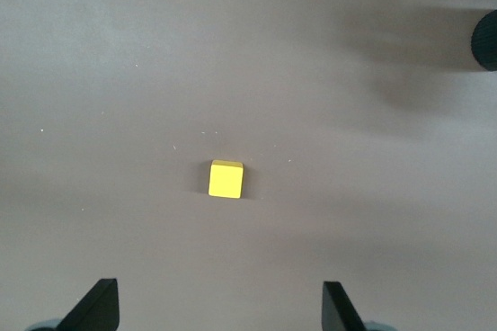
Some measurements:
How far forward of the tool tip is the block, along the tool axis, in cm? The axial distance from the jaws to the block is 39 centimeters.
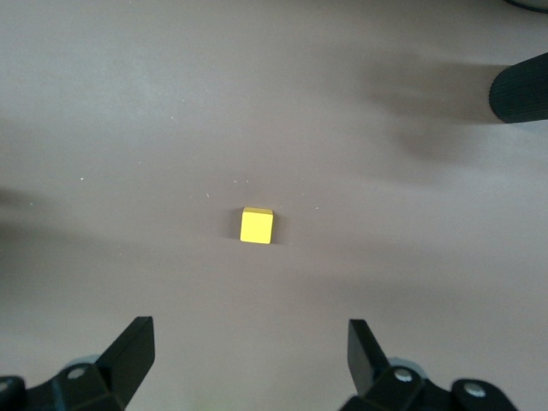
How far forward of the tool tip is the cube, along the tool axis, in cm? The axial distance from the jaws to the cube is 39 centimeters.
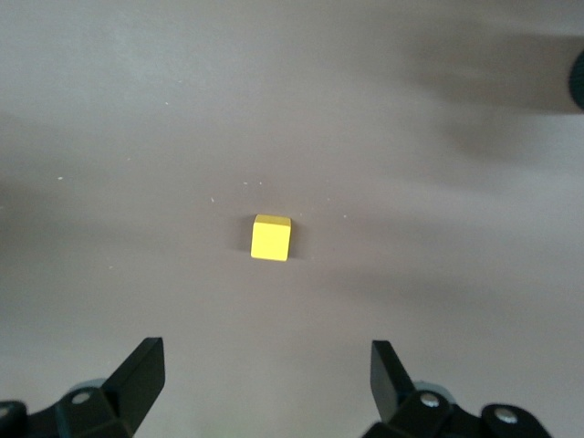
How far forward of the tool tip is the block, along the tool axis, in cm? The axial distance from the jaws to the block is 32 centimeters.
